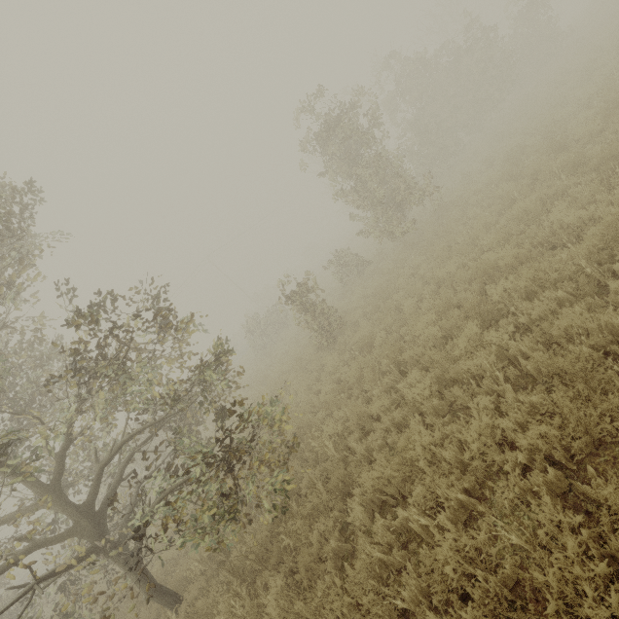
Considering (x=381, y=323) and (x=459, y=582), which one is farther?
(x=381, y=323)

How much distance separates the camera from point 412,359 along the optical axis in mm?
6741

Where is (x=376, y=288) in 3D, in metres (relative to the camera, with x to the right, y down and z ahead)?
(2.60, -0.81, 12.16)

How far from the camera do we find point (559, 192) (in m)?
7.65

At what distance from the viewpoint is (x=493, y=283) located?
646cm

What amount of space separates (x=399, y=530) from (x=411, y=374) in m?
2.95

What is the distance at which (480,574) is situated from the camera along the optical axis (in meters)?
3.11

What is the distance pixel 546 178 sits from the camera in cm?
832

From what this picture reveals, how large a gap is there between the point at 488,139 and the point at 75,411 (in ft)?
70.5

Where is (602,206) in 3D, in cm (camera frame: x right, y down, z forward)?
(544, -190, 578)

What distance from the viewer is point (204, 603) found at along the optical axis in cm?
557

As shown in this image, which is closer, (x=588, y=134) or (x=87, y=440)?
(x=87, y=440)

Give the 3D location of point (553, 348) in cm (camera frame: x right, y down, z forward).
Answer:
(340, 55, 435)

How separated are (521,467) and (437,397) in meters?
1.79

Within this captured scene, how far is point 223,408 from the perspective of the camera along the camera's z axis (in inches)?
276

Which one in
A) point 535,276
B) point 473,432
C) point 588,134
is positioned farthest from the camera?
point 588,134

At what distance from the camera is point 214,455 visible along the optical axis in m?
5.42

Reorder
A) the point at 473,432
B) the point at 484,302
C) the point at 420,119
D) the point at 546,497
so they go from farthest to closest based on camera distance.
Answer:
the point at 420,119 → the point at 484,302 → the point at 473,432 → the point at 546,497

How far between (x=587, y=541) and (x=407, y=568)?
2.08 m

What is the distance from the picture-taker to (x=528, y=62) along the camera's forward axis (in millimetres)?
20558

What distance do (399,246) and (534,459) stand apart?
1214 centimetres

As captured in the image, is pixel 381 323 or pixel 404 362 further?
pixel 381 323

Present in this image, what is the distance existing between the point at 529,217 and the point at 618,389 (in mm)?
5299
